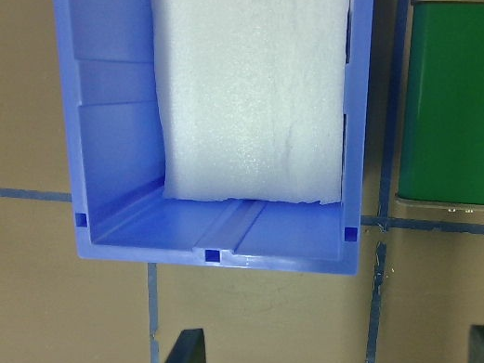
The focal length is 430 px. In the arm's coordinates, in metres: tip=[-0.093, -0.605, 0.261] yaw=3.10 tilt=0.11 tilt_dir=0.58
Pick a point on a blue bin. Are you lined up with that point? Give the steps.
Blue bin: pixel (124, 218)
Spot straight below the gripper: (337, 230)
Error right in the picture ≈ -0.173 m
Error up in the picture ≈ -0.003 m
Picture right, in the arm's axes = (cos(yaw), sin(yaw)) = (cos(3.10), sin(3.10)) = (-0.999, 0.042)
Picture up, in the arm's axes = (-sin(yaw), cos(yaw)) = (-0.042, -0.999)
Move = error right × picture right + error up × picture up = -0.173 × (-0.999, 0.042) + (-0.003) × (-0.042, -0.999) = (0.173, -0.004) m
Target = tip + move = (-0.093, -0.605) + (0.173, -0.004) = (0.080, -0.609) m
Distance to move = √(0.173² + (-0.004)²) = 0.173 m
Lined up (within 0.02 m)? 0.173 ≥ 0.02, so no
